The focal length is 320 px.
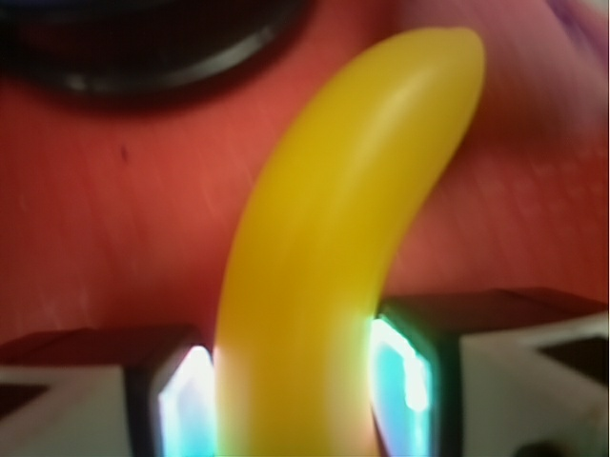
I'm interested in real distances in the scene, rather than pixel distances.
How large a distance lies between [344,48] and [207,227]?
54mm

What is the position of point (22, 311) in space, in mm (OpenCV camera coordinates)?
(-57, 17, 62)

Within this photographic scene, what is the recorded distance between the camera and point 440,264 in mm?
71

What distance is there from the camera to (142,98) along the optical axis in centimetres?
6.8

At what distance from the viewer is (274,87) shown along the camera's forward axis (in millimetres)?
71

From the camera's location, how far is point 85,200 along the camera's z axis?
0.211 feet

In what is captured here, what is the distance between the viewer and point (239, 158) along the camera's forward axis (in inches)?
2.71

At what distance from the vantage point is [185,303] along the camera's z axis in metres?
0.066

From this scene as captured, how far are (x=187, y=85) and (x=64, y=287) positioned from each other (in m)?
0.051

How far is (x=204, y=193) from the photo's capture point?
0.220ft

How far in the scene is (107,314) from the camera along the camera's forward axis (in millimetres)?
64

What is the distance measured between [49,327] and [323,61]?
0.280ft

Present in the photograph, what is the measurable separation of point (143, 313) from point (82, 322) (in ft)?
0.043

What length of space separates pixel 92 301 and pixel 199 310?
0.023 m

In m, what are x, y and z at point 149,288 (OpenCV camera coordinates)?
(-0.030, 0.012, 0.065)

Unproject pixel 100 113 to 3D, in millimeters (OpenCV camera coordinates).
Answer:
(-42, -26, 67)

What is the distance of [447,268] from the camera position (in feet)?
0.233

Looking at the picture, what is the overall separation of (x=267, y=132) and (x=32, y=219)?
5.4cm
